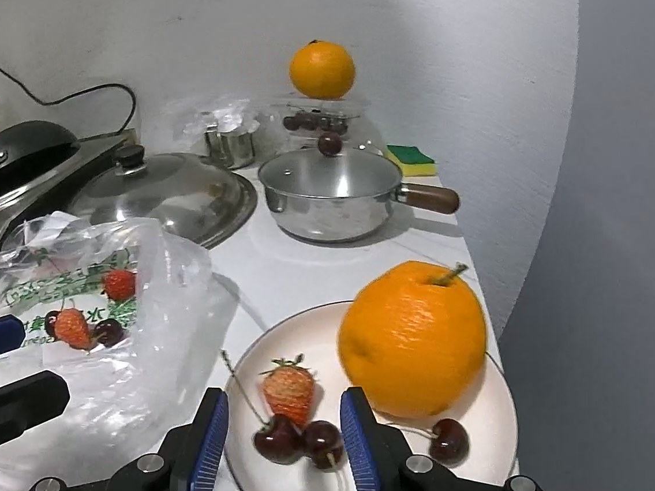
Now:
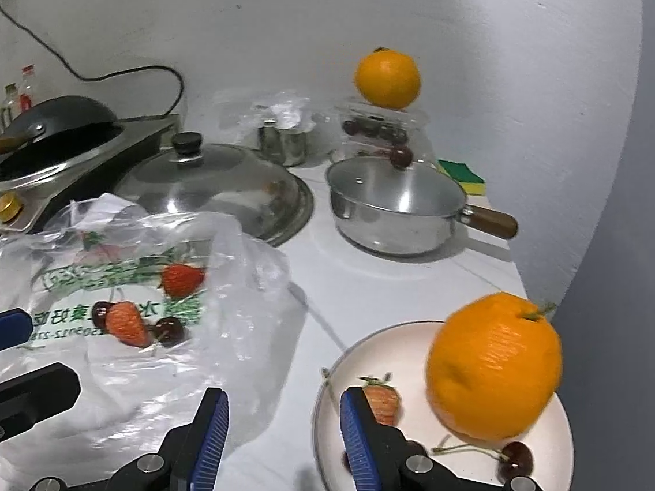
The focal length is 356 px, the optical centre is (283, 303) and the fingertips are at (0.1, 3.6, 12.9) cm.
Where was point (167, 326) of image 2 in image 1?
[105, 328]
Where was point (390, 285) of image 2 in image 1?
[325, 271]
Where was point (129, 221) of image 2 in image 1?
[72, 235]
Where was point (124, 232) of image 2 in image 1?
[69, 245]
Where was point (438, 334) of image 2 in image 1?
[348, 311]
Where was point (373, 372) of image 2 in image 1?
[287, 355]
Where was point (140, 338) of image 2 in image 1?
[84, 341]
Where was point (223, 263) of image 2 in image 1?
[150, 264]
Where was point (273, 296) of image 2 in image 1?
[194, 290]
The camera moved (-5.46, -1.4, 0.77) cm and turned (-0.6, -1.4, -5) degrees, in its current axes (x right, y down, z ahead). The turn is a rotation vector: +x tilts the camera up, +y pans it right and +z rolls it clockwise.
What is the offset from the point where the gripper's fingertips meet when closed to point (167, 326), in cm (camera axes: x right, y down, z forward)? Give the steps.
Match in image 1: (105, 328)
Lens distortion: too large to triangulate
Depth by eye ≈ 28.1 cm
Right of the camera ≈ -9.5 cm
Down from the camera ≈ 1.9 cm
Offset = (right, down, depth) - fingertips = (-9.5, 1.9, 28.1) - (0.1, 3.6, 12.9) = (-9.6, -1.7, 15.2) cm
Would closing now pinch that exact spot? no
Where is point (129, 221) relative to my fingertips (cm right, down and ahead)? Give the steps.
Match in image 1: (72, 235)
Lens distortion: too large to triangulate
Depth by eye ≈ 30.9 cm
Right of the camera ≈ -14.5 cm
Down from the camera ≈ -7.7 cm
Offset = (right, down, depth) - fingertips = (-14.5, -7.7, 30.9) - (0.1, 3.6, 12.9) = (-14.6, -11.3, 18.0) cm
Would closing now pinch that exact spot? no
